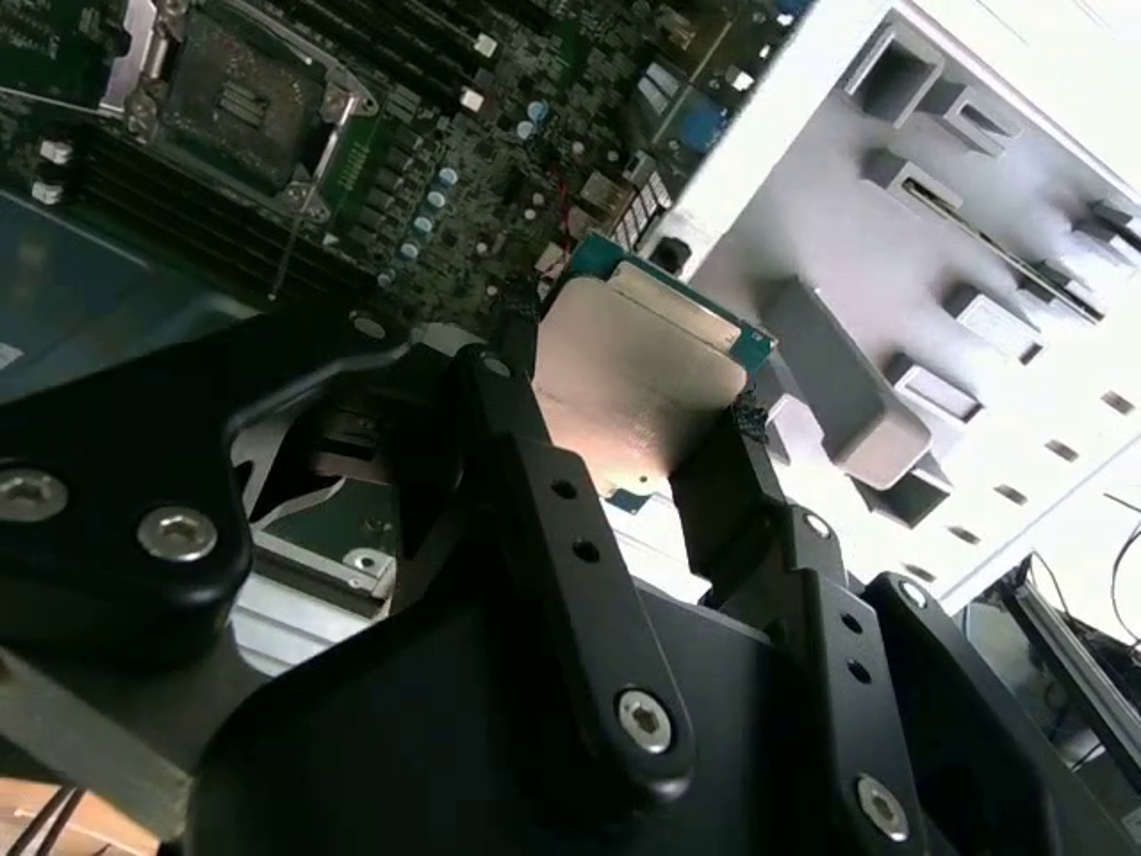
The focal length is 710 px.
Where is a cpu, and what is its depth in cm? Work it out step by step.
Position in the image: (642, 368)
Opposite edges: (539, 328), (711, 427)
Span in pixels = √((711 - 539)² + (427 - 328)²) = 198 px
Real span ≈ 4.1 cm
Distance = focal length × real span / span in pixels = 710 × 4.1 / 198 = 14.7 cm
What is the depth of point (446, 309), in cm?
36.0
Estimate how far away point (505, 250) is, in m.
0.343
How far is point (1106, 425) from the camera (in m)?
0.424
